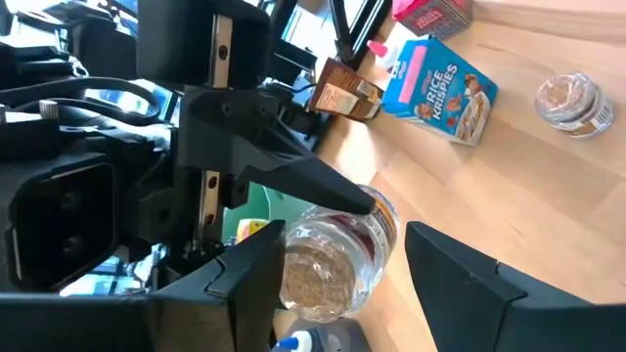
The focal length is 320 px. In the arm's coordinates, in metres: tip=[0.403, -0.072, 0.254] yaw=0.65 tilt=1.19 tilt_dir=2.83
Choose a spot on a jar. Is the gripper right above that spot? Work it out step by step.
Jar: at (572, 104)
Going straight down, the gripper lands at: (345, 234)
Offset right in the image ≈ 0.044 m
Offset up in the image ≈ 0.134 m
Image right, in the arm's axes = (cos(yaw), sin(yaw)) = (cos(0.65), sin(0.65)) = (0.796, 0.605)
Image up, in the arm's axes = (-sin(yaw), cos(yaw)) = (-0.605, 0.796)
Move = offset right * image right + offset up * image up = 0.044 * (0.796, 0.605) + 0.134 * (-0.605, 0.796) = (-0.046, 0.133) m
Target = tip + move = (0.403, -0.072) + (-0.046, 0.133) = (0.357, 0.061) m
Distance to move = sqrt((-0.046)^2 + 0.133^2) = 0.141 m
Lined up (within 0.02 m)? 0.141 >= 0.02, so no
